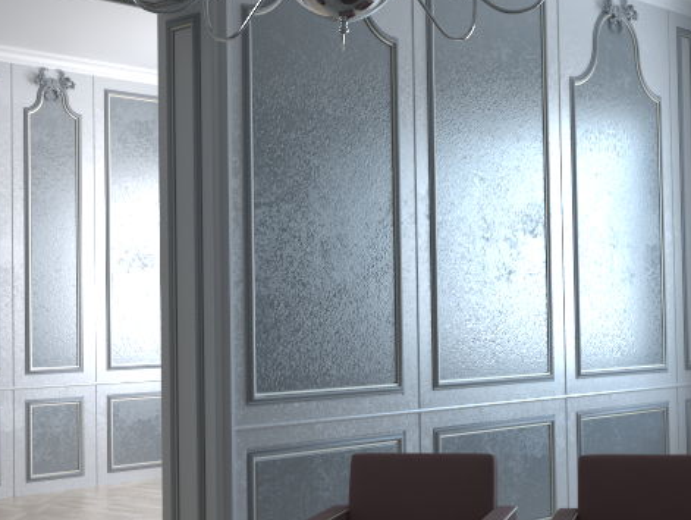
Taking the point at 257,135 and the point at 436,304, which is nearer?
the point at 257,135

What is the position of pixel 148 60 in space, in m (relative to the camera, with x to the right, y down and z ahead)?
(-1.27, -1.29, 8.59)

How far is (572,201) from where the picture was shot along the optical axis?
6145mm

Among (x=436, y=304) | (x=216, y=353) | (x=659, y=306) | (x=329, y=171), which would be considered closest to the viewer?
(x=216, y=353)

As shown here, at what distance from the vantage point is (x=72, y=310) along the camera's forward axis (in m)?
8.45

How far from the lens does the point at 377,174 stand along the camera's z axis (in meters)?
5.21

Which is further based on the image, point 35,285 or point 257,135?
point 35,285

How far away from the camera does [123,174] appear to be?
28.8ft

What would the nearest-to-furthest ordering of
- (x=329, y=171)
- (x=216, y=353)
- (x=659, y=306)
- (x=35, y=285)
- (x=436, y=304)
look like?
1. (x=216, y=353)
2. (x=329, y=171)
3. (x=436, y=304)
4. (x=659, y=306)
5. (x=35, y=285)

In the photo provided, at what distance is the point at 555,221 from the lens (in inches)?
238

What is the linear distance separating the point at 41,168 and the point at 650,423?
13.6ft

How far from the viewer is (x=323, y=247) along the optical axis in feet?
16.3

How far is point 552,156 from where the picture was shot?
605 cm

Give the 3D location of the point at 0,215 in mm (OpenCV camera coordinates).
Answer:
(-2092, -272, 8129)

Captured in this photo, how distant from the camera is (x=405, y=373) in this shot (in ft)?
17.3

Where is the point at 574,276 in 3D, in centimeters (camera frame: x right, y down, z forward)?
(109, 8, 613)

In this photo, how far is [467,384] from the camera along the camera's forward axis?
5.52 m

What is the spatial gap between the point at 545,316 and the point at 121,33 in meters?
3.29

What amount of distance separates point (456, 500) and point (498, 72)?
2493 mm

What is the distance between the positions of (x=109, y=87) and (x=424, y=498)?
5.47 metres

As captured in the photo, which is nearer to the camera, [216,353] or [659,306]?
[216,353]

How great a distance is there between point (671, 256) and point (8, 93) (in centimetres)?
417

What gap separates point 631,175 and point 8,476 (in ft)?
13.8
